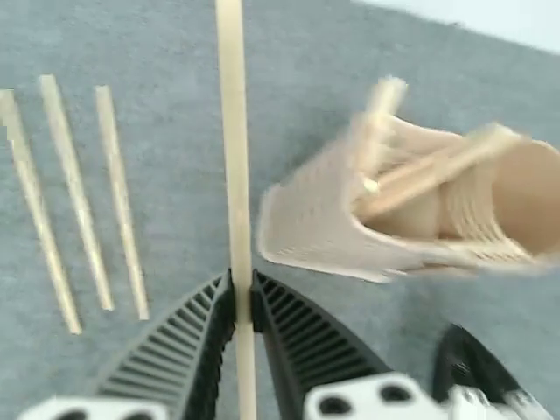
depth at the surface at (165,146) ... 32 cm
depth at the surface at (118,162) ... 31 cm
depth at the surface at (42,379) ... 28 cm
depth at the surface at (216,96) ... 34 cm
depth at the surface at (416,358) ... 32 cm
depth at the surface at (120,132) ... 32 cm
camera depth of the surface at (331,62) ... 36 cm
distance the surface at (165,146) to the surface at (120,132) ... 4 cm
